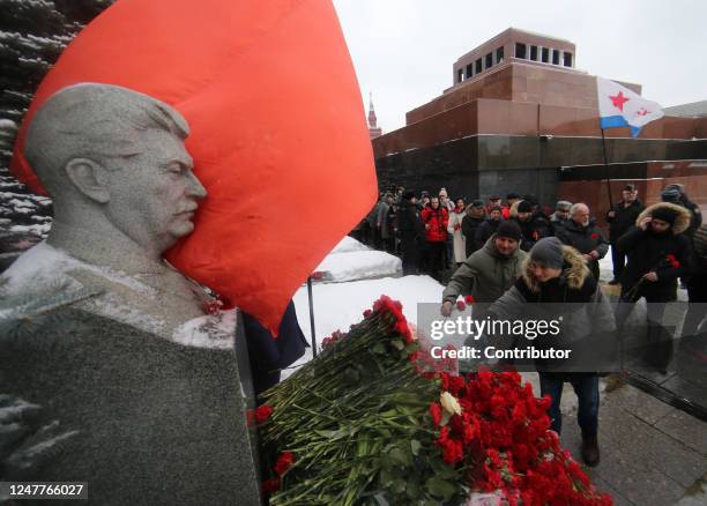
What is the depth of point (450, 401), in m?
1.147
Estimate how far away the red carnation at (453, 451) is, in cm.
105.4
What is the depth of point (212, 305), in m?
1.250
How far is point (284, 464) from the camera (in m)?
1.238
